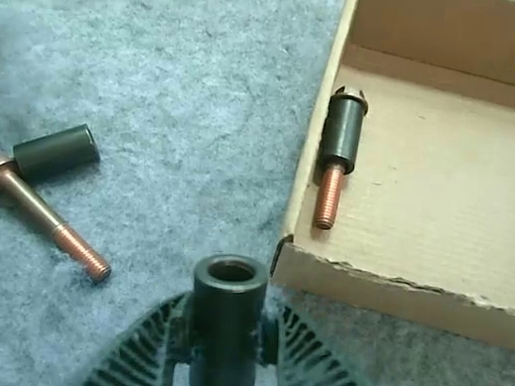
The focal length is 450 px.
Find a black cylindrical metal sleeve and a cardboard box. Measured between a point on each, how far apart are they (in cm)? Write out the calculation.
Black cylindrical metal sleeve: pixel (224, 321), depth ≈ 11.3 cm
Cardboard box: pixel (441, 240), depth ≈ 21.3 cm
Offset across the image ≈ 9.8 cm
Depth offset = 21.3 - 11.3 = 10.0 cm
Distance = √(offset across the image² + depth offset²) = √(9.8² + 10.0²) = 14.0 cm
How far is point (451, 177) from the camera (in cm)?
22.7
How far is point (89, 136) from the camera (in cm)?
20.8
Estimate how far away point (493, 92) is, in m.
0.25
